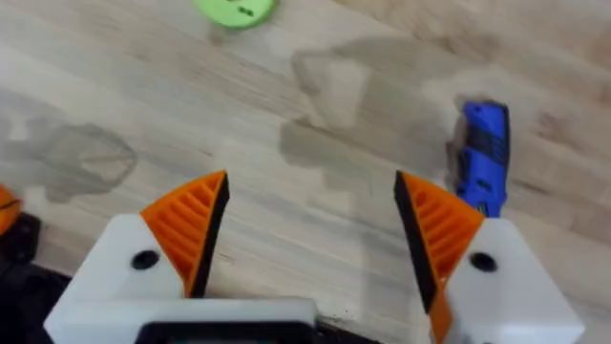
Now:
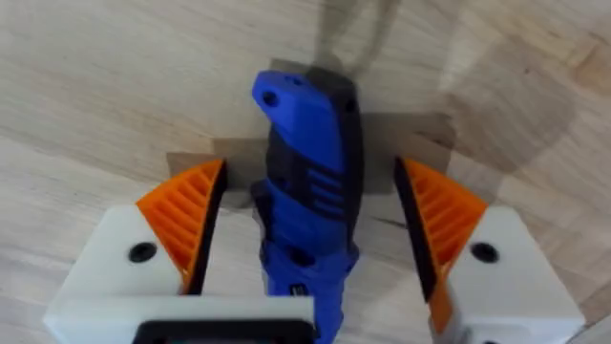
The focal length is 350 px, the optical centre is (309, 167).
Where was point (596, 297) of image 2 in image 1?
out of view
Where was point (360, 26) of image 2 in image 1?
[501, 71]
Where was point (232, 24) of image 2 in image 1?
[447, 74]
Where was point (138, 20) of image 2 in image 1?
[409, 75]
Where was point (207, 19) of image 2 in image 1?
[437, 73]
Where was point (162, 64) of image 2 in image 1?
[415, 92]
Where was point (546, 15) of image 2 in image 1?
[585, 60]
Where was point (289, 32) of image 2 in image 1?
[470, 76]
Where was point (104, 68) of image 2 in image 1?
[390, 95]
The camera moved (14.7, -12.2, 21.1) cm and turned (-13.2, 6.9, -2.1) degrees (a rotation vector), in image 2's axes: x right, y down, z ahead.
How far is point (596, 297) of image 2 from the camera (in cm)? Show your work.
Match in image 1: out of view, so can't triangulate
Depth by eye ≈ 26.5 cm
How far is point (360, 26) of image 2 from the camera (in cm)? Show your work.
Match in image 1: (501, 71)
Lens distortion: small
Without the rotation = (501, 71) rotated by (13.2, -6.9, 2.1) degrees = (469, -7)
Shift in x = 469 - 360 = 109 px
Pixels from centre = 469 - 309 = 160 px
Depth = (focal length · move right - pixels from centre · move ahead) / shift = (350 · 14.7 - 160 · 21.1) / 109 = (5145 - 3376) / 109 = 1769 / 109 = 16.2 cm
